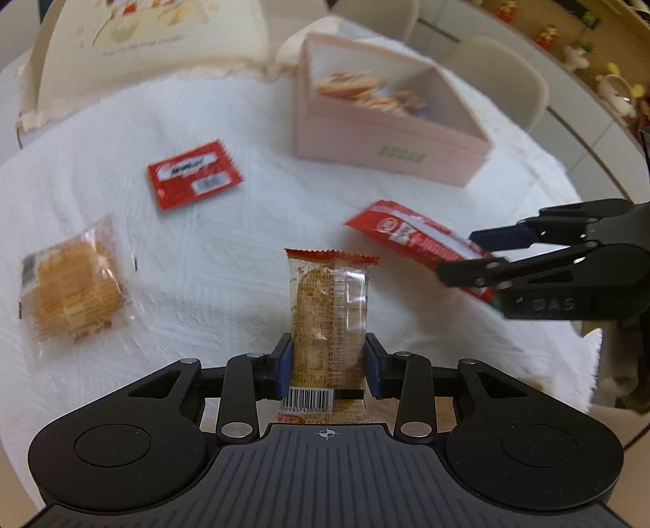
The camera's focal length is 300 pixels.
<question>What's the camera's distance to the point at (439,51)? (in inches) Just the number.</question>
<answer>39.5</answer>
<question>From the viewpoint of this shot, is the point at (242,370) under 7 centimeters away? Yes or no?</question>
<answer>No</answer>
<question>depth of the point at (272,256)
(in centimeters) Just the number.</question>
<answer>21.5</answer>
